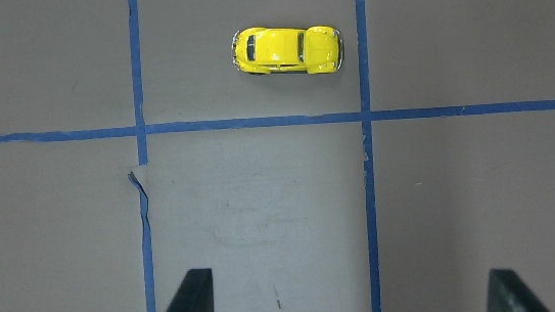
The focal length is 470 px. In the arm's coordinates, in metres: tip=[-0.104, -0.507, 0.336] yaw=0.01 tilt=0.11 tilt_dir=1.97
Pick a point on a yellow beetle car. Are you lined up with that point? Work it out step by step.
Yellow beetle car: pixel (263, 51)
Going straight down, the gripper lands at: (336, 165)
Gap right in the picture ≈ -0.072 m
Gap up in the picture ≈ 0.118 m
Picture right, in the arm's axes = (cos(yaw), sin(yaw)) = (cos(0.01), sin(0.01)) = (1.000, 0.010)
Picture up, in the arm's axes = (-sin(yaw), cos(yaw)) = (-0.010, 1.000)
Move = gap right * picture right + gap up * picture up = -0.072 * (1.000, 0.010) + 0.118 * (-0.010, 1.000) = (-0.073, 0.117) m
New position = tip + move = (-0.104, -0.507) + (-0.073, 0.117) = (-0.177, -0.390) m
Length of the move = sqrt((-0.073)^2 + 0.117^2) = 0.138 m
Lined up (within 0.02 m)? 0.138 >= 0.02, so no
